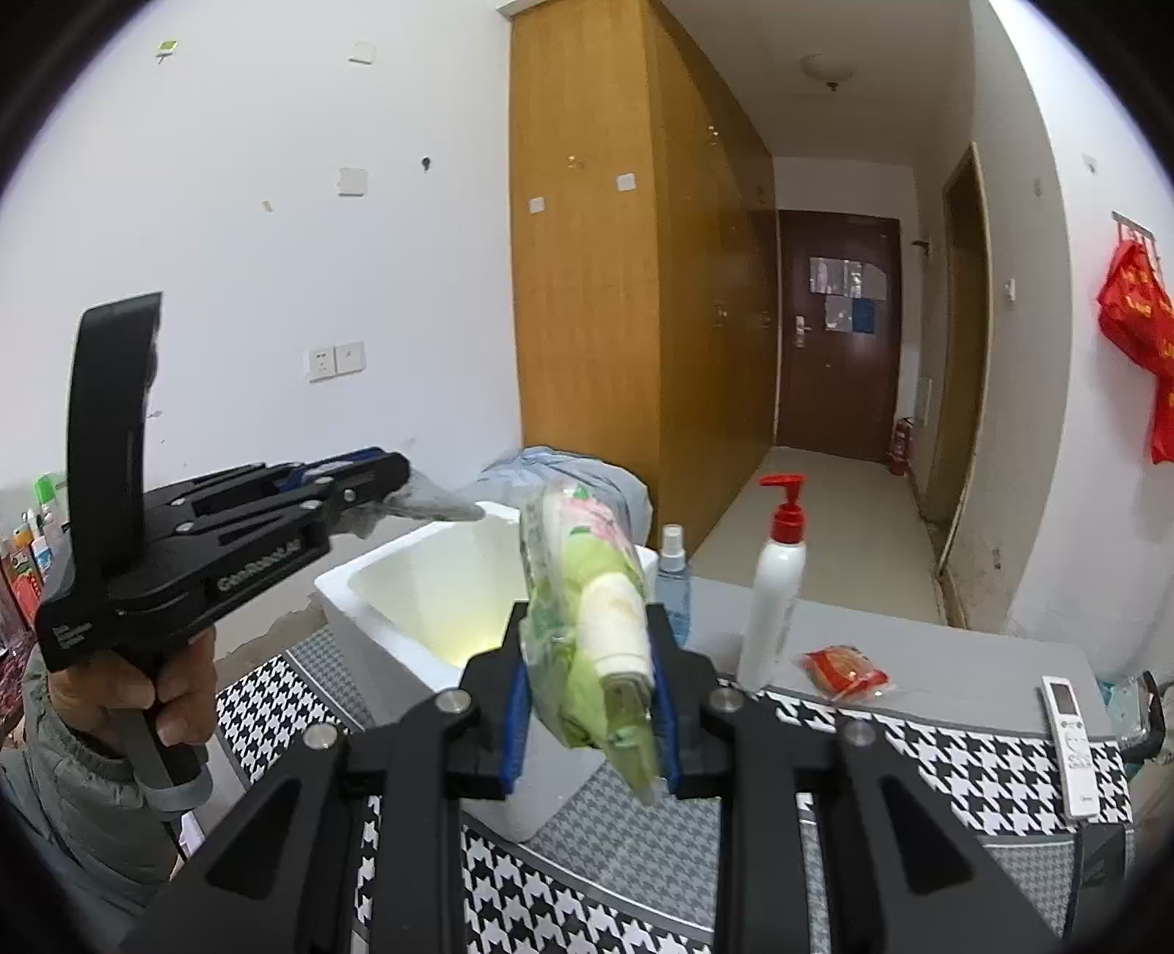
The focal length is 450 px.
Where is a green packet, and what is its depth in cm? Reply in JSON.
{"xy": [585, 627], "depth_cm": 9.5}
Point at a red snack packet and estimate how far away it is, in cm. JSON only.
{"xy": [845, 674], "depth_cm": 34.2}
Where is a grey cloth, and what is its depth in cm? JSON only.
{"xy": [511, 478], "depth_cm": 155.9}
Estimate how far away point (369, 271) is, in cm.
105.1
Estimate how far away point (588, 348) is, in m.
1.487
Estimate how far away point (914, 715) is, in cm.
29.7
